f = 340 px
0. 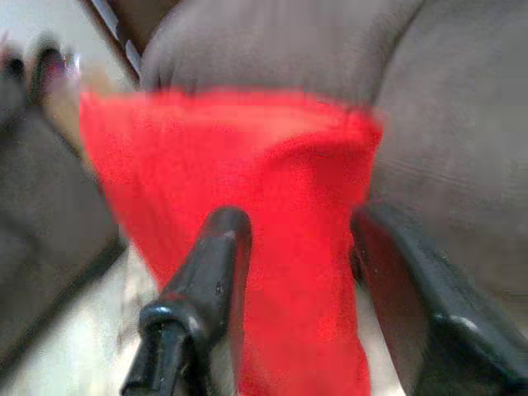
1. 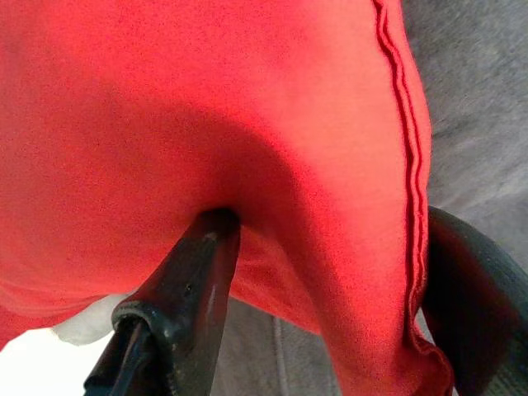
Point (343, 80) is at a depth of 65 mm.
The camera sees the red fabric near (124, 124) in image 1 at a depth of 84 mm.
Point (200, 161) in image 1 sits 81 mm from the camera.
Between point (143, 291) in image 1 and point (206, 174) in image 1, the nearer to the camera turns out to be point (143, 291) in image 1.
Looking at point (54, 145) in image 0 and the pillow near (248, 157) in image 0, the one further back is point (54, 145) in image 0.
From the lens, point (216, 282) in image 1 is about 69 mm away.
